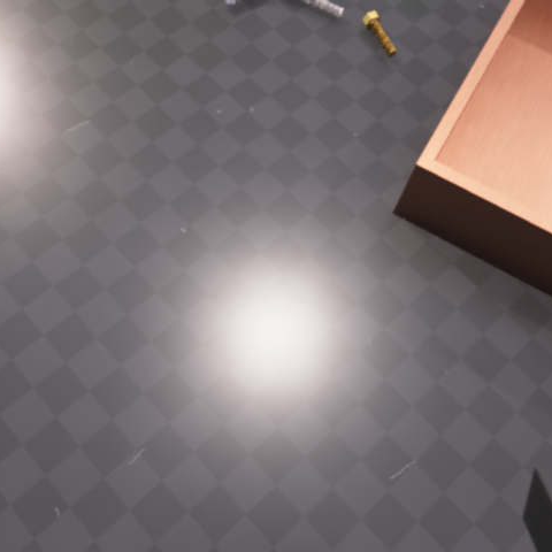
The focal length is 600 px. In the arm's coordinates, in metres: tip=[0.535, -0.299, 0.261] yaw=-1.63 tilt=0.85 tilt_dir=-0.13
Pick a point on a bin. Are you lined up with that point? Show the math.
Bin: at (551, 158)
Where the gripper would land if lowered straight down: (221, 512)
Gap right in the image ≈ 0.187 m
Gap up in the image ≈ 0.203 m
Image right, in the arm's axes = (cos(yaw), sin(yaw)) = (cos(-1.63), sin(-1.63)) = (-0.059, -0.998)
Image up, in the arm's axes = (-sin(yaw), cos(yaw)) = (0.998, -0.059)
Move = gap right · image right + gap up · image up = 0.187 · (-0.059, -0.998) + 0.203 · (0.998, -0.059) = (0.192, -0.199) m
New position = tip + move = (0.535, -0.299) + (0.192, -0.199) = (0.727, -0.498) m
Length of the move = √(0.192² + (-0.199)²) = 0.277 m
Lined up (within 0.02 m)? 0.277 ≥ 0.02, so no
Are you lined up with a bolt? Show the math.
Bolt: at (375, 25)
Where the gripper would land if lowered straight down: (221, 512)
Gap right in the image ≈ 0.083 m
Gap up in the image ≈ 0.295 m
Image right, in the arm's axes = (cos(yaw), sin(yaw)) = (cos(-1.63), sin(-1.63)) = (-0.059, -0.998)
Image up, in the arm's axes = (-sin(yaw), cos(yaw)) = (0.998, -0.059)
Move = gap right · image right + gap up · image up = 0.083 · (-0.059, -0.998) + 0.295 · (0.998, -0.059) = (0.290, -0.100) m
New position = tip + move = (0.535, -0.299) + (0.290, -0.100) = (0.825, -0.399) m
Length of the move = √(0.290² + (-0.100)²) = 0.307 m
Lined up (within 0.02 m)? 0.307 ≥ 0.02, so no
